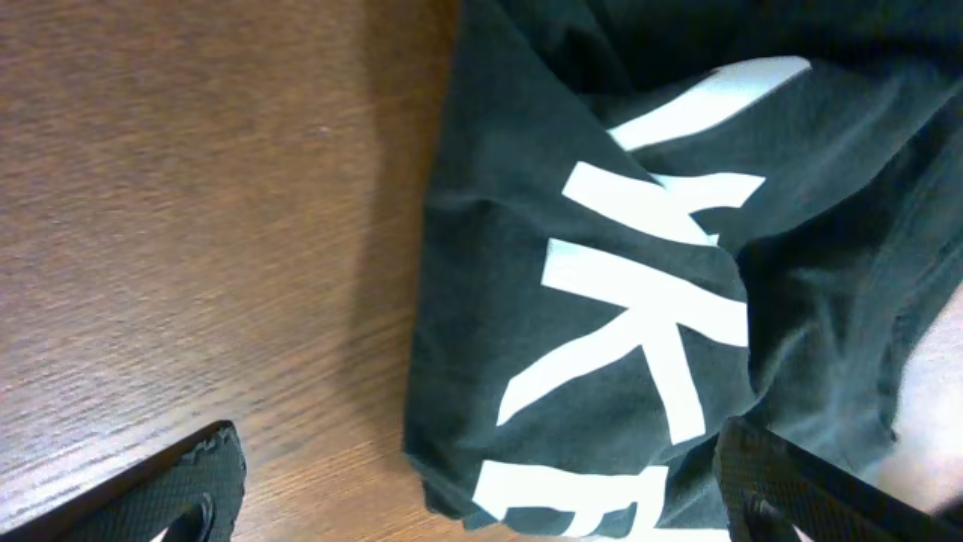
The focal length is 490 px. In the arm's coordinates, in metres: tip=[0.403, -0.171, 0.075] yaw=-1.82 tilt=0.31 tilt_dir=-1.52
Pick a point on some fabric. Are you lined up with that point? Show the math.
Fabric: at (620, 270)
Going straight down, the gripper lands at: (415, 299)
Gap right in the image ≈ 0.064 m
Gap up in the image ≈ 0.010 m
Image right, in the arm's axes = (cos(yaw), sin(yaw)) = (cos(-1.82), sin(-1.82)) = (-0.247, -0.969)
Image up, in the arm's axes = (-sin(yaw), cos(yaw)) = (0.969, -0.247)
Move = gap right × image right + gap up × image up = 0.064 × (-0.247, -0.969) + 0.010 × (0.969, -0.247) = (-0.006, -0.064) m
New position = tip + move = (0.403, -0.171) + (-0.006, -0.064) = (0.397, -0.235) m
Distance to move = √((-0.006)² + (-0.064)²) = 0.064 m
Lined up (within 0.02 m)? 0.064 ≥ 0.02, so no
